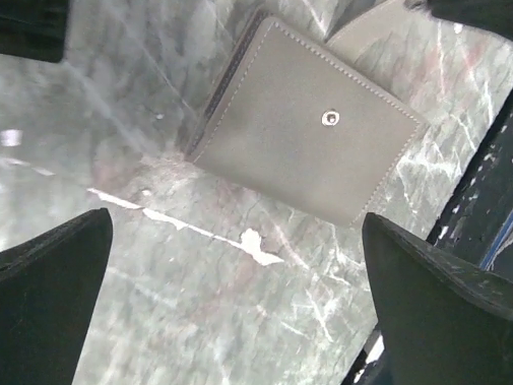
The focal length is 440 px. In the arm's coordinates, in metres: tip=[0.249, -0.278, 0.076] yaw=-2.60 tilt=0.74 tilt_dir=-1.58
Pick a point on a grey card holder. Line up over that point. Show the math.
Grey card holder: at (307, 132)
Where the gripper would land: (179, 170)
Offset right in the picture ≈ 0.058 m
Offset up in the picture ≈ 0.019 m
Picture right, in the arm's axes = (cos(yaw), sin(yaw)) = (cos(-2.60), sin(-2.60)) = (-0.857, -0.516)
Picture up, in the arm's axes = (-sin(yaw), cos(yaw)) = (0.516, -0.857)
Move = offset right × picture right + offset up × picture up = 0.058 × (-0.857, -0.516) + 0.019 × (0.516, -0.857) = (-0.040, -0.046) m
Goal = tip + move = (0.249, -0.278) + (-0.040, -0.046) = (0.209, -0.324) m
Length of the move = √((-0.040)² + (-0.046)²) = 0.061 m
Lined up to begin with (within 0.02 m)? 0.061 ≥ 0.02, so no
